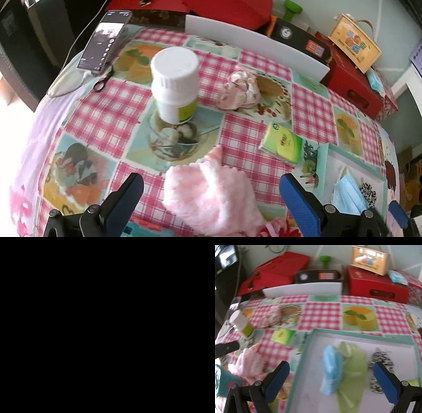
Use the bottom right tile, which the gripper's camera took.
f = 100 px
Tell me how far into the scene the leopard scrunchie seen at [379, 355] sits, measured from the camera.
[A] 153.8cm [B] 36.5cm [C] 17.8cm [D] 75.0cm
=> [C]
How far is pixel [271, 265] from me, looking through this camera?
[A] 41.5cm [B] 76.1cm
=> [A]
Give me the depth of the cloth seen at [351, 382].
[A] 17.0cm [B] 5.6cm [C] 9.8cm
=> [A]
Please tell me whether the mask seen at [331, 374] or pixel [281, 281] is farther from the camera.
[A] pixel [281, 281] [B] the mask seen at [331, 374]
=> [A]
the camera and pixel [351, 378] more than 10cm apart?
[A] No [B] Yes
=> [B]
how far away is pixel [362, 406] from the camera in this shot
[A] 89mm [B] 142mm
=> [B]
